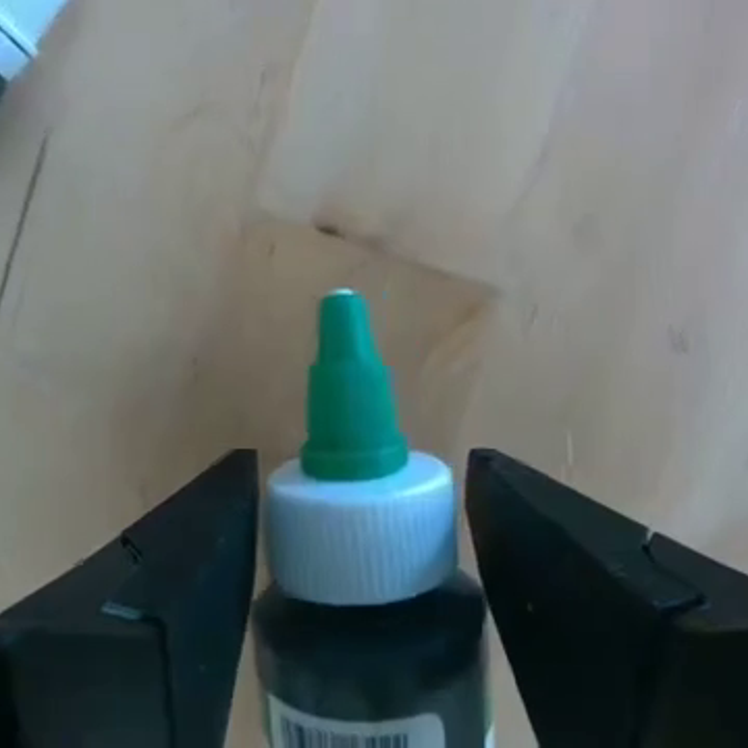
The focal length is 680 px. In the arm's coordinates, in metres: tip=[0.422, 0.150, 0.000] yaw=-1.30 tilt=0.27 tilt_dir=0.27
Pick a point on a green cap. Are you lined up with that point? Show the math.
Green cap: at (354, 449)
Spot straight below the gripper: (378, 488)
Offset right in the picture ≈ -0.005 m
Offset up in the picture ≈ 0.011 m
Picture right, in the arm's axes = (cos(yaw), sin(yaw)) = (cos(-1.30), sin(-1.30)) = (0.267, -0.964)
Picture up, in the arm's axes = (-sin(yaw), cos(yaw)) = (0.964, 0.267)
Move = offset right × picture right + offset up × picture up = -0.005 × (0.267, -0.964) + 0.011 × (0.964, 0.267) = (0.009, 0.008) m
Goal = tip + move = (0.422, 0.150) + (0.009, 0.008) = (0.431, 0.158) m
Length of the move = √(0.009² + 0.008²) = 0.012 m
Lined up (within 0.02 m)? 0.012 < 0.02, so yes
